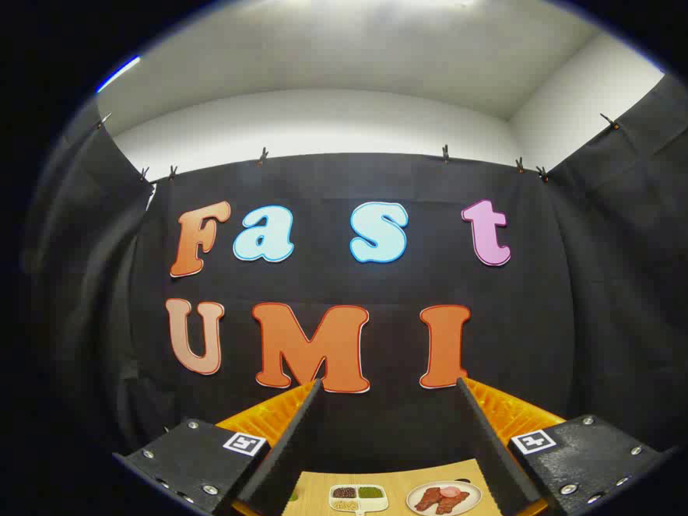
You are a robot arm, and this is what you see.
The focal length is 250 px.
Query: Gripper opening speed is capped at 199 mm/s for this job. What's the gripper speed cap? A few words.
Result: 199 mm/s
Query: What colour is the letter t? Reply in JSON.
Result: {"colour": "pink"}
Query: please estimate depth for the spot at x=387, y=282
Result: 762 mm.
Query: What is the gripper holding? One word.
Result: Nothing
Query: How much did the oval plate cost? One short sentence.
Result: I can't tell its price from the photo.
